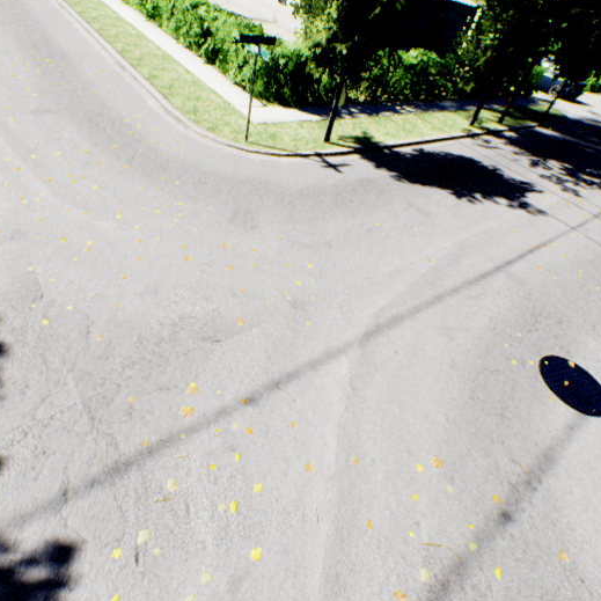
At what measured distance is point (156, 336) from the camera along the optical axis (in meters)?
5.12

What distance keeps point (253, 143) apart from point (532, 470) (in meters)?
9.12

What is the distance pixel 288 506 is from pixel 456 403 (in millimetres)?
2835

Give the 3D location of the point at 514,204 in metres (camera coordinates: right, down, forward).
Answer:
(6.21, -2.82, 10.81)

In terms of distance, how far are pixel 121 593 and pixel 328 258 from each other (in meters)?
5.49

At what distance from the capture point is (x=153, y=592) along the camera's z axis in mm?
3363

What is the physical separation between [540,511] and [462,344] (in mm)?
2438

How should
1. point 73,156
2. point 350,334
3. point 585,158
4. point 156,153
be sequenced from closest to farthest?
1. point 350,334
2. point 73,156
3. point 156,153
4. point 585,158

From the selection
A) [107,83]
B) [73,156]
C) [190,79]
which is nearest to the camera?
[73,156]

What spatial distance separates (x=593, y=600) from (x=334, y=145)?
412 inches

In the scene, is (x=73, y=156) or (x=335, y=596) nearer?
(x=335, y=596)

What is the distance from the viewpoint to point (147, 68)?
1212cm

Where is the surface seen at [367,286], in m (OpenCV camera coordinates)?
(1.22, -0.27, 6.82)

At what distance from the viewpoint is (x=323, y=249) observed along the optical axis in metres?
7.31

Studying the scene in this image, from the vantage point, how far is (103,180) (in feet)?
24.1

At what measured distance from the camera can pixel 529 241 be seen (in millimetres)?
9396

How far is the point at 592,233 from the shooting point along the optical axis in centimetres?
1051

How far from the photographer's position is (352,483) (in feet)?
14.4

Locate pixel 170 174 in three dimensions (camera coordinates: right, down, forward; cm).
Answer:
(-289, -282, 801)

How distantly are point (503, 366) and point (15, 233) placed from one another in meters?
8.20

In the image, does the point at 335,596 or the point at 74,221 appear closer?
the point at 335,596

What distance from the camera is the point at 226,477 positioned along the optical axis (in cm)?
412

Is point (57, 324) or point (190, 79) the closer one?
point (57, 324)
